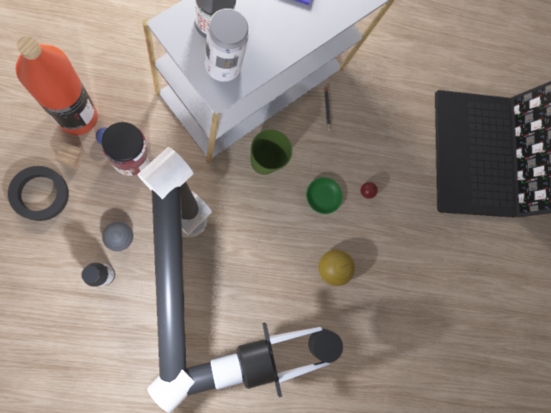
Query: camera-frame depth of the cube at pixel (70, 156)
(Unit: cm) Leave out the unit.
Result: 93.2
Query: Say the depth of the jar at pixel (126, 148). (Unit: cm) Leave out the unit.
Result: 87.0
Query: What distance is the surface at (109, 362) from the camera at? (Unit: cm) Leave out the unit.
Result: 92.3
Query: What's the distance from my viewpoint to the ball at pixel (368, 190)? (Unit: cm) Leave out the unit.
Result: 104.3
